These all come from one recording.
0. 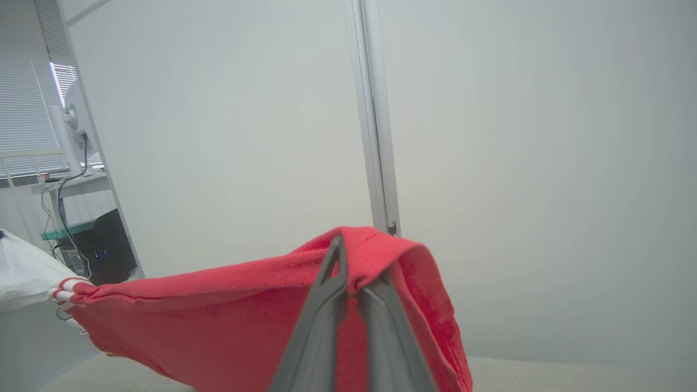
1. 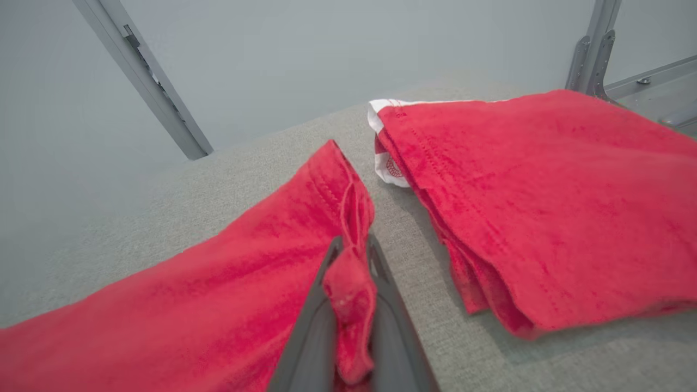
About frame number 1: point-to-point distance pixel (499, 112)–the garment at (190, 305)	191 mm
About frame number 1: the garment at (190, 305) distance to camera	125 mm
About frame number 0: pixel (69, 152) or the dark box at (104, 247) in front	pixel (69, 152)
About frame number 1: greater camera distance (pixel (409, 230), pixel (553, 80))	pixel (553, 80)
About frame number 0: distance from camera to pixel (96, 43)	831 mm
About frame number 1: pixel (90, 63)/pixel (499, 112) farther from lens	pixel (90, 63)
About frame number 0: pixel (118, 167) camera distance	948 mm
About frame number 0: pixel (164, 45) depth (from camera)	745 mm
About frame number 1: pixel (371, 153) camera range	227 mm
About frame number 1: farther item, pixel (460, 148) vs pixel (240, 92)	pixel (240, 92)
